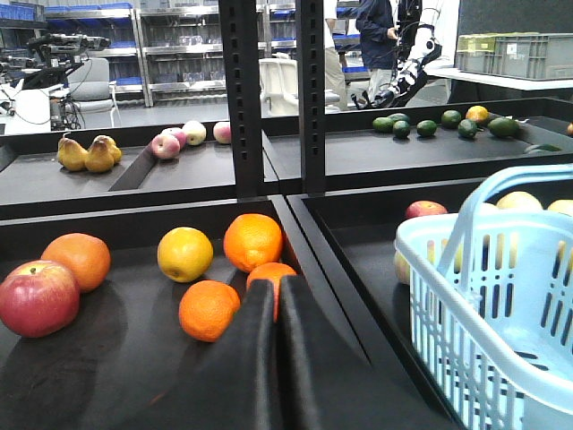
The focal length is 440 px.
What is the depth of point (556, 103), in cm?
167.2
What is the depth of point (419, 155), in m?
1.295
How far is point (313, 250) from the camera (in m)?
0.634
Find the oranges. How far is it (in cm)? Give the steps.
Pixel: (208, 309)
Opposite edges: (190, 336), (222, 282)
Size in the image = sqrt((222 - 190)^2 + (336 - 282)^2) = 63 px
True size ≈ 7.3 cm
Depth = focal length * true size / size in the image = 440 * 7.3 / 63 = 51.0 cm
